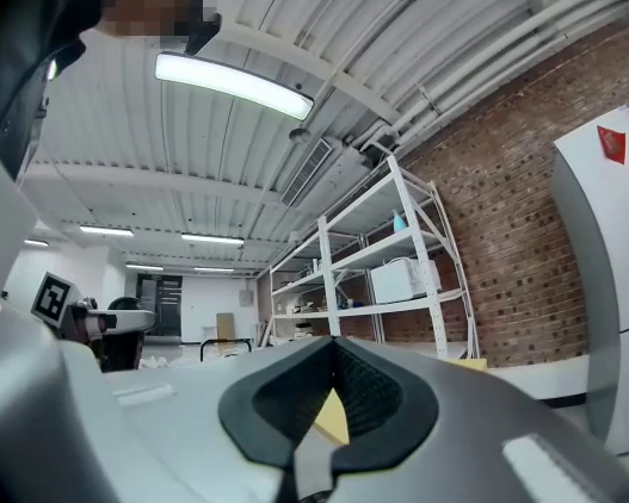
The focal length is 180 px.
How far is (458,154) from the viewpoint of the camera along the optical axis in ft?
3.818

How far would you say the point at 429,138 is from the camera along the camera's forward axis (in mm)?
1414

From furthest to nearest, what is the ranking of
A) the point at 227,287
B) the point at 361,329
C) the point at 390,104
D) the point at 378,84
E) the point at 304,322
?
the point at 227,287
the point at 304,322
the point at 361,329
the point at 390,104
the point at 378,84

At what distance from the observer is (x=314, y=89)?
130.0 cm

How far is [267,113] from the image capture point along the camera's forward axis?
150.4cm

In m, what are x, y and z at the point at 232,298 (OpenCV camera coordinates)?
(-2.764, 1.564, 5.760)

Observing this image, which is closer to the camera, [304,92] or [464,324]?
[464,324]

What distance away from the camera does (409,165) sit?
1.630 meters

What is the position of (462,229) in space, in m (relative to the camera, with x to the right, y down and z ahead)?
(1.190, -0.178, 1.167)

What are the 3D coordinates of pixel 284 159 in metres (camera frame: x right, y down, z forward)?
(-0.396, -1.163, 2.132)

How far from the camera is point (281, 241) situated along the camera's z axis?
4.624 metres

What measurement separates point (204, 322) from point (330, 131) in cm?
618.9

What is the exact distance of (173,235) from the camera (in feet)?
11.434

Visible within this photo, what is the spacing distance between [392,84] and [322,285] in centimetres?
268.2

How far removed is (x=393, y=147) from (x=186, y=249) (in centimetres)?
511.0

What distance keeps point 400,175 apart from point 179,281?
21.837 ft

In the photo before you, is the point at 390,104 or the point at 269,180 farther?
the point at 269,180

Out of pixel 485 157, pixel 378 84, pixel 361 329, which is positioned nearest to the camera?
pixel 485 157

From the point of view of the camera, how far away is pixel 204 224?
3.423m

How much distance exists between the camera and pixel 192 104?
1260 mm

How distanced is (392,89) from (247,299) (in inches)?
250.05

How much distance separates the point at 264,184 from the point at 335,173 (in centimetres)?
112.3
